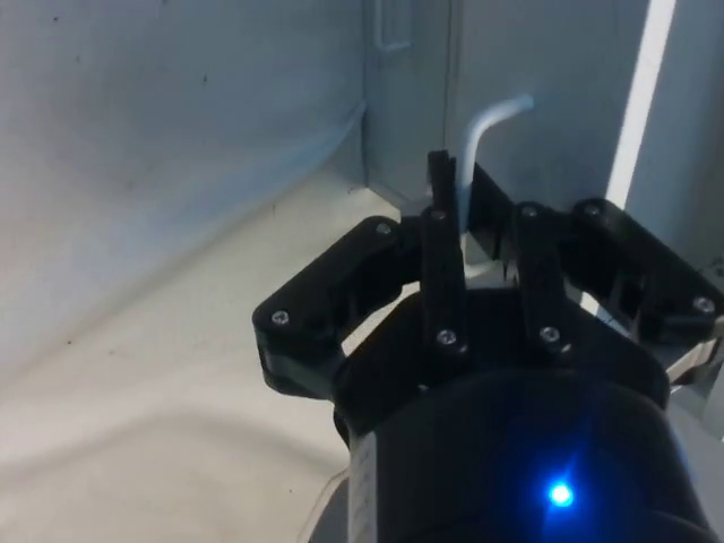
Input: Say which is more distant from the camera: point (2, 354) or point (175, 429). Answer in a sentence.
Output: Point (175, 429) is the more distant one.
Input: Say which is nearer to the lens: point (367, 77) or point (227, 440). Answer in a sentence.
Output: Point (367, 77) sits closer.
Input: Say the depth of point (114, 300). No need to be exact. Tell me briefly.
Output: Close to 51 cm.
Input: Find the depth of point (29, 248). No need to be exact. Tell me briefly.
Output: About 45 cm from the camera.
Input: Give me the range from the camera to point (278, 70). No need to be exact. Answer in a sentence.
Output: I'd estimate 49 cm.
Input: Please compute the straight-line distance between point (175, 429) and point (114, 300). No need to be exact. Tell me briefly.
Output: 16 cm or so.
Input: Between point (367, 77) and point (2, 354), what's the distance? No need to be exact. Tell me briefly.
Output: Looks like 33 cm.
